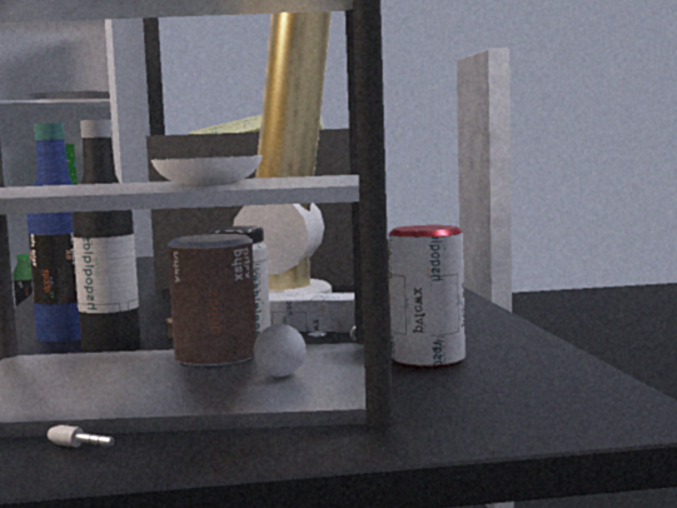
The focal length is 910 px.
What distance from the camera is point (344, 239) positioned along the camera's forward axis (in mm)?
1284

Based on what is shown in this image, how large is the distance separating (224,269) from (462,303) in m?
0.21

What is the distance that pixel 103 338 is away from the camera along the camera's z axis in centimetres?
91.3

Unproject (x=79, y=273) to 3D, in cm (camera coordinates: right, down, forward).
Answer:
(-26.0, 1.9, 91.5)

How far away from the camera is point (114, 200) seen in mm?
629

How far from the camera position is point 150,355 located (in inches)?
33.10

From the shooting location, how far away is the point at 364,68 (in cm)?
61.2

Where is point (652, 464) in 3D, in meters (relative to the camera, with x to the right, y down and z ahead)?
(0.202, 0.136, 0.586)

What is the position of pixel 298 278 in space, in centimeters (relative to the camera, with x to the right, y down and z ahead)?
(-4.6, 2.8, 105.5)

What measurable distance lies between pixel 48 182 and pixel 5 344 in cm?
19.7

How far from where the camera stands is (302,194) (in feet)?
2.07

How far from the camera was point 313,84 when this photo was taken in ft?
3.36

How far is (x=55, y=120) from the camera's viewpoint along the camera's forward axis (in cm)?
256.1

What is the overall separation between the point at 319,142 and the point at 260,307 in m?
0.42

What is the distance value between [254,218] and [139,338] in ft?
0.62

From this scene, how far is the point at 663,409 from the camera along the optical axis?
0.66 m

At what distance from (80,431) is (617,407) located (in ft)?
1.26

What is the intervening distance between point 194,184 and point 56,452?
0.23m
